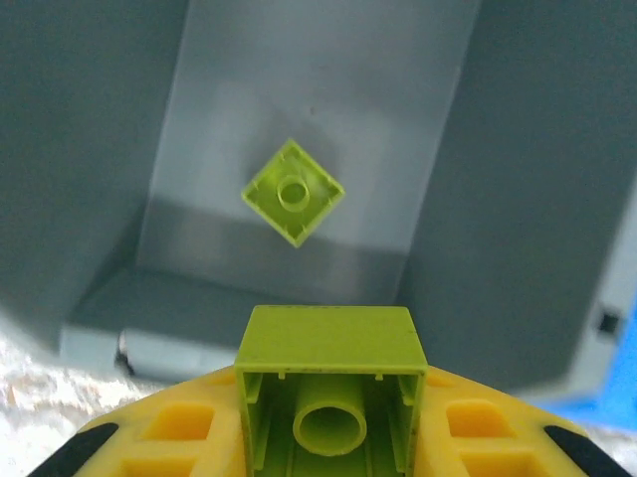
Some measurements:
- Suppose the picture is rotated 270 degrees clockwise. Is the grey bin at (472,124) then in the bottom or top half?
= top
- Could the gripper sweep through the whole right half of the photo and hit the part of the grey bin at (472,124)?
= yes
